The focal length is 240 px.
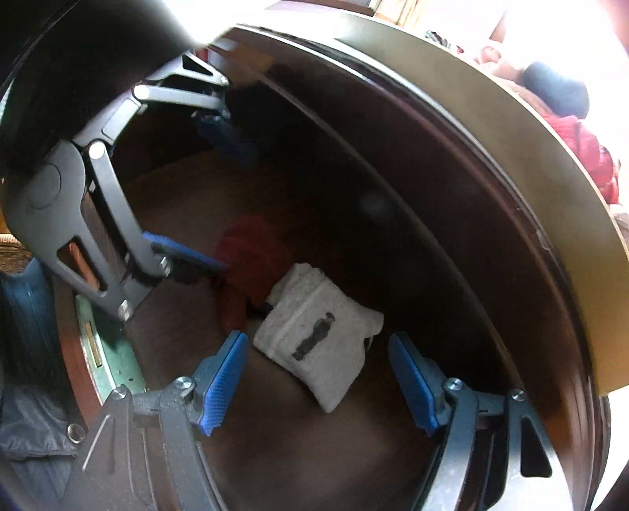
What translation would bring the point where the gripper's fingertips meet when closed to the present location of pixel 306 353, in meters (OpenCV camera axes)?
(-0.008, 0.016, 0.021)

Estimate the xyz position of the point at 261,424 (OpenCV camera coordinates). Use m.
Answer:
(-0.037, 0.101, 0.134)

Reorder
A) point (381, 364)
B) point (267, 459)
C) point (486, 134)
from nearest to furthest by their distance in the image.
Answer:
point (486, 134), point (267, 459), point (381, 364)

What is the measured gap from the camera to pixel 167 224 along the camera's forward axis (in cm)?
18.1

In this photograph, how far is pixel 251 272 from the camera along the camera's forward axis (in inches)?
6.41

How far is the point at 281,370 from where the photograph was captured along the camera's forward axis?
0.15 m

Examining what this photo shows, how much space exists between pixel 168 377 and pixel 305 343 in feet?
0.32

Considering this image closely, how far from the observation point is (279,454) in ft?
0.42

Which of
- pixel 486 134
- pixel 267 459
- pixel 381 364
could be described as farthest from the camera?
pixel 381 364

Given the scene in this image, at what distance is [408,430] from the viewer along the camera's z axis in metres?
0.15

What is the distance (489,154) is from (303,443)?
0.653 feet

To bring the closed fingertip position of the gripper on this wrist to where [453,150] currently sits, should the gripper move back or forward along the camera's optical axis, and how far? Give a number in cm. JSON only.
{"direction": "back", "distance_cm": 4.6}

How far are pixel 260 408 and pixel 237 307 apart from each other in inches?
2.75

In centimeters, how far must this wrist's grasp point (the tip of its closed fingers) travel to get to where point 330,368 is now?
3.7

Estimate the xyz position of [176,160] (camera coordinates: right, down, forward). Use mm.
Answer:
(-154, -122, 213)

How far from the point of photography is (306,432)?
0.14m

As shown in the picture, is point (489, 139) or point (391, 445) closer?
point (489, 139)

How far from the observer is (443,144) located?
8.5 centimetres

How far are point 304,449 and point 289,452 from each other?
0.01 m

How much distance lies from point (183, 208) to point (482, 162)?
223 millimetres

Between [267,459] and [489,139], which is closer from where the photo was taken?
[489,139]

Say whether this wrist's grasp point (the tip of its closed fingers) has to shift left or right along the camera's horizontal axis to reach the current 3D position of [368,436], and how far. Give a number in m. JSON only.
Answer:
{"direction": "right", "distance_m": 0.036}

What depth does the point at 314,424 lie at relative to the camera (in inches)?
5.60

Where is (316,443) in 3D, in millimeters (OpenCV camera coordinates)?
(-1, 118, 136)

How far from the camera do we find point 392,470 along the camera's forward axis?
13.6 centimetres

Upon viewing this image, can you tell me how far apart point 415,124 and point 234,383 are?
148 millimetres
